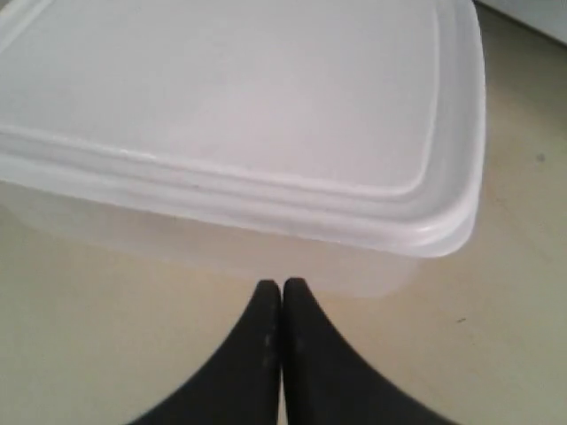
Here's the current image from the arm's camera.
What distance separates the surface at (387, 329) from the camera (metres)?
Approximately 0.160 m

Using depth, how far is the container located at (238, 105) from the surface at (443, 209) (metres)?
Approximately 0.073 m

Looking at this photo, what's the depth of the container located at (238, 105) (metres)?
Approximately 0.146 m

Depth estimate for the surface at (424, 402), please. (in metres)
Approximately 0.146 m

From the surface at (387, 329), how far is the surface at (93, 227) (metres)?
Approximately 0.127 m

